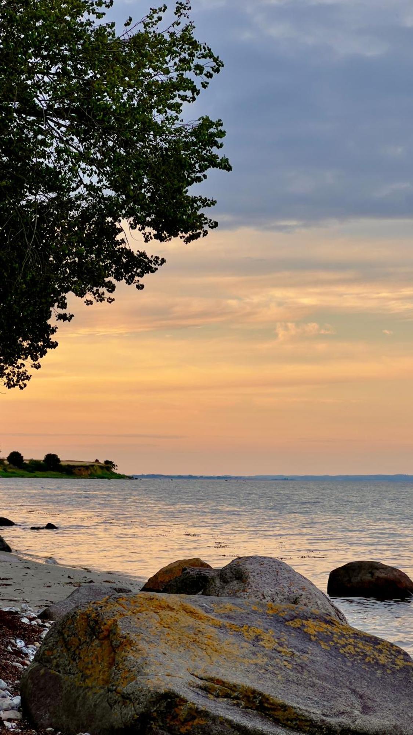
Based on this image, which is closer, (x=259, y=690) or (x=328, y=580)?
(x=259, y=690)

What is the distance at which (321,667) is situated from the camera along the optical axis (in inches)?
269

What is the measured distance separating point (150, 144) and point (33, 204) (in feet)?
10.0

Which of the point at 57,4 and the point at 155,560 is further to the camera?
the point at 155,560

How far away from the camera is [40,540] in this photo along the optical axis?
41438 mm

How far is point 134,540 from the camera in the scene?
42.5 metres

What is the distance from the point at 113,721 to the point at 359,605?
59.1ft

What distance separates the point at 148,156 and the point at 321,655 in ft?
35.4

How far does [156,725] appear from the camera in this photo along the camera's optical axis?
573cm

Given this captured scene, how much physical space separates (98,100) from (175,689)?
36.3 feet

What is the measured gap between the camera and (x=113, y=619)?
685 cm

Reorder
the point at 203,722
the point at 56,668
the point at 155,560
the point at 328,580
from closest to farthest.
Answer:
1. the point at 203,722
2. the point at 56,668
3. the point at 328,580
4. the point at 155,560

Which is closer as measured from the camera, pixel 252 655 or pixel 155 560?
pixel 252 655

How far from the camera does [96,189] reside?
47.8 feet

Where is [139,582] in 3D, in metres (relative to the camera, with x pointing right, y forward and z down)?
(-2.57, 25.38, 8.21)

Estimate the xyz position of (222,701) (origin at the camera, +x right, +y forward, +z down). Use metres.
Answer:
(0.14, 5.97, 3.00)

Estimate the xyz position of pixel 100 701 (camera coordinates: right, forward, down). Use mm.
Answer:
(-987, 6191, 3116)

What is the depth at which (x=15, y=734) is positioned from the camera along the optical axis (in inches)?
255

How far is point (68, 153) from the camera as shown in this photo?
13.0 m

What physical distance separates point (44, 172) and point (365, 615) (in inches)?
636

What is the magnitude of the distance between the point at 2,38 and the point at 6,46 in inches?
18.3

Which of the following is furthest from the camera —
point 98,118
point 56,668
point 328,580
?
point 328,580

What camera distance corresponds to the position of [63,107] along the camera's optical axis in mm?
13617
